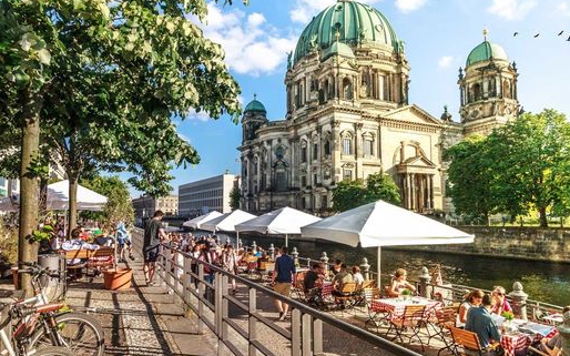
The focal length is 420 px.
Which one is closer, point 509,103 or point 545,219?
point 545,219

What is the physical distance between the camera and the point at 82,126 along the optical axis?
7349 mm

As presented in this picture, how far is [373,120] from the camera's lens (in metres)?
76.0

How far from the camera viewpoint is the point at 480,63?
3115 inches

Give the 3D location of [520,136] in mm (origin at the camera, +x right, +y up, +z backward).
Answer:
(23134, 3964, -41542)

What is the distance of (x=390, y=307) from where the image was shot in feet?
29.0

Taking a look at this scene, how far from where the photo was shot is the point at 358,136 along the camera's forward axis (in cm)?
7324

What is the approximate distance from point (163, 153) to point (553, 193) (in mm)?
38290

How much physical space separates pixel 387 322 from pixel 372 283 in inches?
127

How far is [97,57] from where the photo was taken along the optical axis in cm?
765

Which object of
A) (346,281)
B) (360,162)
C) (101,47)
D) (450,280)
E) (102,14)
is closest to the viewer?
(102,14)

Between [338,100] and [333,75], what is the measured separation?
15.5 feet

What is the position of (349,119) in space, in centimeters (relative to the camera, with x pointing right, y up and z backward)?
(1124, 1005, -7364)

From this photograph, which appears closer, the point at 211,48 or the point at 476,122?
the point at 211,48

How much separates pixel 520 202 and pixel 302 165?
43057 millimetres

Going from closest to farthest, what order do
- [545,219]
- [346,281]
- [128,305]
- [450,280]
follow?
[128,305] < [346,281] < [450,280] < [545,219]

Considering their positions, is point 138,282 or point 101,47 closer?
point 101,47

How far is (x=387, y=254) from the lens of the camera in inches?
1756

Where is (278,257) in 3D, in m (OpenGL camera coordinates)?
(-0.16, -2.06, -10.69)

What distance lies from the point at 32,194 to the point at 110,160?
1373cm

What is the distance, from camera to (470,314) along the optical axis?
715cm

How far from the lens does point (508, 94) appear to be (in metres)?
78.6

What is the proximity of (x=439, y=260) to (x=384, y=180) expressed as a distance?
22564 millimetres
